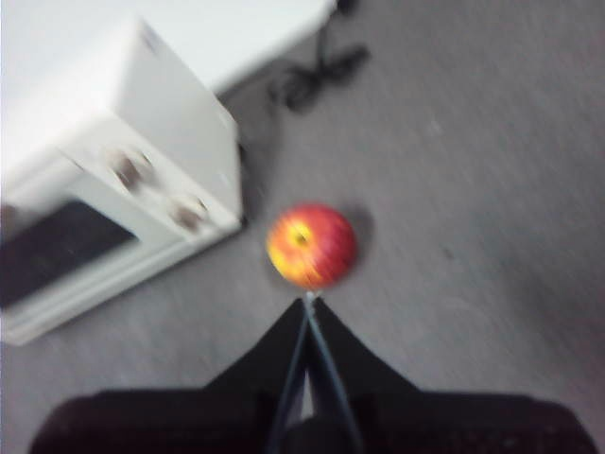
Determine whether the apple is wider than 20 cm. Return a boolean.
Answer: false
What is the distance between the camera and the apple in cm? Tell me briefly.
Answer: Along the camera's viewing axis, the apple is 35.2 cm out.
